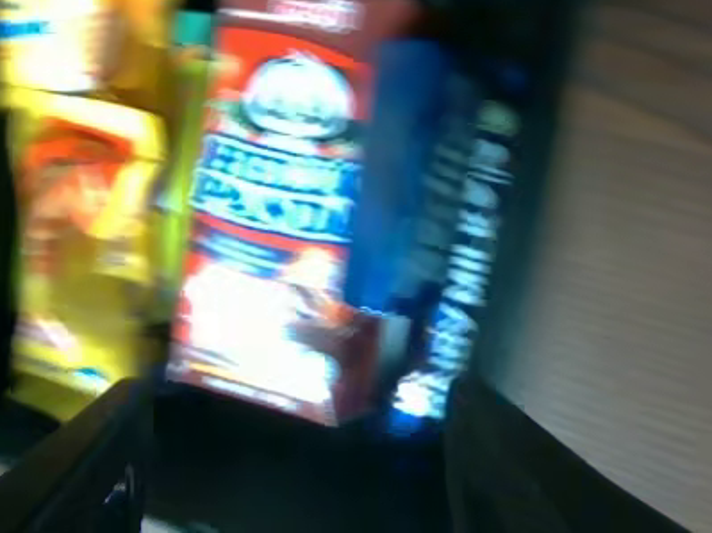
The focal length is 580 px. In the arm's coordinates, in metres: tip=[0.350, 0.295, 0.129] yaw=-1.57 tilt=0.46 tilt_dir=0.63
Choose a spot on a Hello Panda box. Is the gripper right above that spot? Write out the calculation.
Hello Panda box: at (273, 339)
Spot straight below the gripper: (365, 317)
Error right in the picture ≈ -0.033 m
Error up in the picture ≈ -0.013 m
Picture right, in the arm's axes = (cos(yaw), sin(yaw)) = (cos(-1.57), sin(-1.57)) = (0.001, -1.000)
Picture up, in the arm's axes = (-sin(yaw), cos(yaw)) = (1.000, 0.001)
Move = error right * picture right + error up * picture up = -0.033 * (0.001, -1.000) + (-0.013) * (1.000, 0.001) = (-0.013, 0.033) m
New position = tip + move = (0.350, 0.295) + (-0.013, 0.033) = (0.337, 0.328) m
Length of the move = sqrt((-0.013)^2 + 0.033^2) = 0.035 m
Lined up (within 0.02 m)? 0.035 >= 0.02, so no
